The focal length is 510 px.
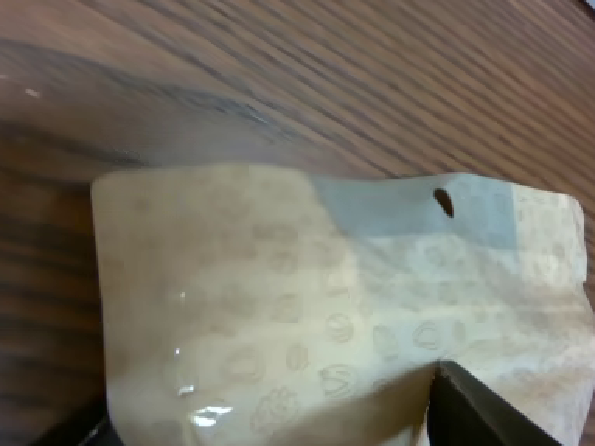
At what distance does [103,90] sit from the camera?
0.113 meters

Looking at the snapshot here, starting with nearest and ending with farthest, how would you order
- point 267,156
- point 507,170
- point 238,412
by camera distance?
1. point 238,412
2. point 267,156
3. point 507,170

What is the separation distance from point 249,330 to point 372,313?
0.025 metres

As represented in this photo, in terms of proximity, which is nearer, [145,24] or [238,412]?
[238,412]

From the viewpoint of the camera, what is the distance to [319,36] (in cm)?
13.4

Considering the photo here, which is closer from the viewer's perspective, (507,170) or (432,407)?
(432,407)

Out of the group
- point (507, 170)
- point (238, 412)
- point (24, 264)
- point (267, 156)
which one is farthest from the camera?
point (507, 170)

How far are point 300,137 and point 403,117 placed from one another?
33 millimetres

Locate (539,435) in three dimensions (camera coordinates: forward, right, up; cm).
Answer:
(6.6, 3.1, -2.7)

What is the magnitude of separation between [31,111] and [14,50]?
13 millimetres

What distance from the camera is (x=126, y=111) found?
0.377 ft

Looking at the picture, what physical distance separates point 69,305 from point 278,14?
3.45 inches

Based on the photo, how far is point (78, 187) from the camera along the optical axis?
0.363 ft

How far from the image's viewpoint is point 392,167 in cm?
14.1

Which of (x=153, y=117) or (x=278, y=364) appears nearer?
(x=278, y=364)

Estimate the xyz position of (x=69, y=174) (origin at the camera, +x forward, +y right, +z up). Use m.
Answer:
(0.110, -0.050, 0.011)

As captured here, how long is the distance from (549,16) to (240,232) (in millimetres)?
142

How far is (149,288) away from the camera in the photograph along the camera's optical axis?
3.33 inches

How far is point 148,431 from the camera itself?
0.245 ft

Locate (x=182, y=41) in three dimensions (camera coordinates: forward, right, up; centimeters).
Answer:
(12.0, -2.8, 4.4)

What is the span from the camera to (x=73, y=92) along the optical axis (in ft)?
0.362

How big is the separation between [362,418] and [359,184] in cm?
6.4

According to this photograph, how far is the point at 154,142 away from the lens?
0.117 metres
